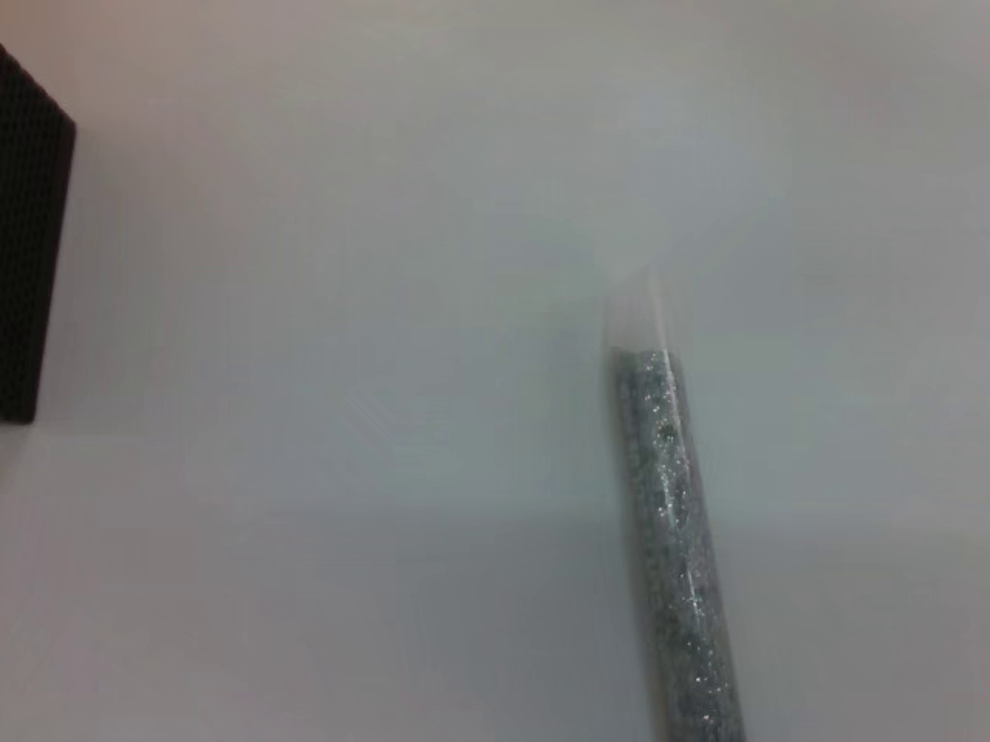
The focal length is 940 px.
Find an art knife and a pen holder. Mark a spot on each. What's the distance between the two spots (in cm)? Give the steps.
Art knife: at (669, 534), depth ≈ 19.8 cm
Pen holder: at (31, 263), depth ≈ 20.3 cm
Offset in the image plane ≈ 14.7 cm
Depth offset = 20.3 − 19.8 = 0.5 cm
Distance = √(offset in the image plane² + depth offset²) = √(14.7² + 0.5²) = 14.7 cm
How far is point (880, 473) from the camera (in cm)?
20.0
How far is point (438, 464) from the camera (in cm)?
20.2
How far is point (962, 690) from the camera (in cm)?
19.1
